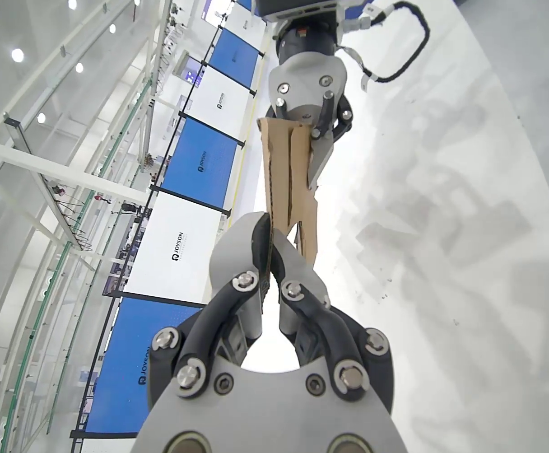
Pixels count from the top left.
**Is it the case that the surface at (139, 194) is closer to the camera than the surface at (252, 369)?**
No

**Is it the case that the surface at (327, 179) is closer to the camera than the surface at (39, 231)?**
Yes

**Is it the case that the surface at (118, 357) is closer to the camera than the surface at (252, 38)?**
Yes

